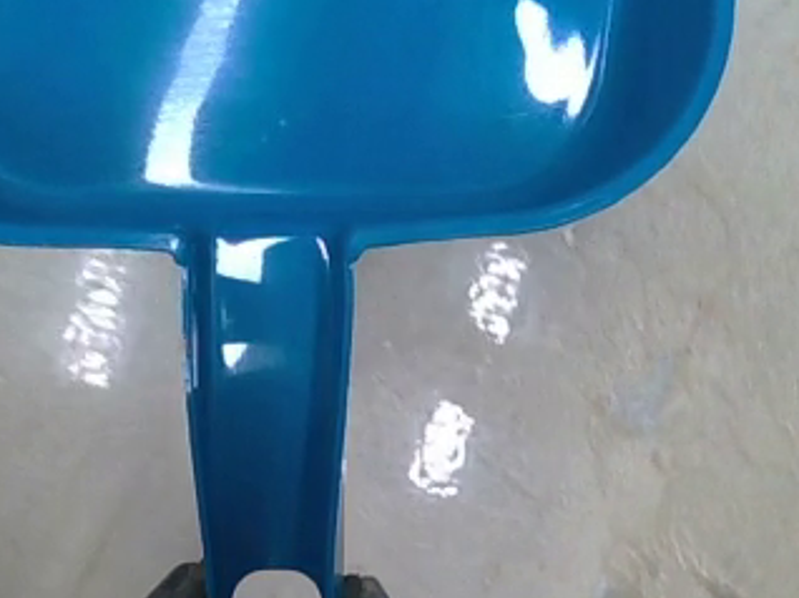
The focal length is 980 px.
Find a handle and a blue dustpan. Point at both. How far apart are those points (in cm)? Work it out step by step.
Handle: at (270, 300), depth ≈ 12.6 cm
Blue dustpan: at (242, 43), depth ≈ 13.5 cm
Difference in the image plane ≈ 3.7 cm
Depth difference = 13.5 - 12.6 = 0.9 cm
Total distance = √(difference in the image plane² + depth difference²) = √(3.7² + 0.9²) = 3.8 cm
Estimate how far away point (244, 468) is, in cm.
13.1
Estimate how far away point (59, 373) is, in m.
0.224
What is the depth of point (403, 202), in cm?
13.6
